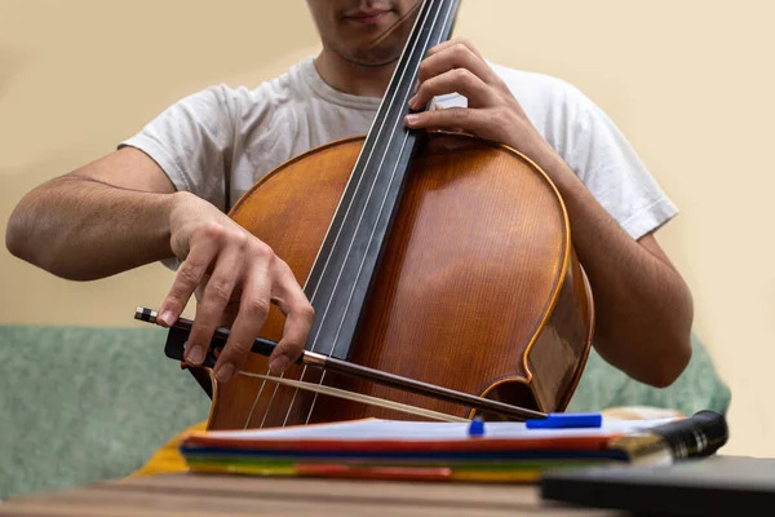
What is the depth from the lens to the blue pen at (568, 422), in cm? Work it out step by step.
Edges: (525, 421), (602, 420)
Physical span parallel to the image plane ~ 6.3 cm
Span in pixels = sqrt((602 - 525)**2 + (421 - 420)**2) = 77 px
Focal length ~ 1580 px
Distance = focal length * physical span / span in pixels = 1580 * 6.3 / 77 = 129.3 cm
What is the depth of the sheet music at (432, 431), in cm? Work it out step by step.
Edges: (206, 431), (649, 428)
Physical span parallel to the image plane ~ 36.2 cm
Span in pixels = sqrt((649 - 206)**2 + (431 - 428)**2) = 443 px
Distance = focal length * physical span / span in pixels = 1580 * 36.2 / 443 = 129.1 cm
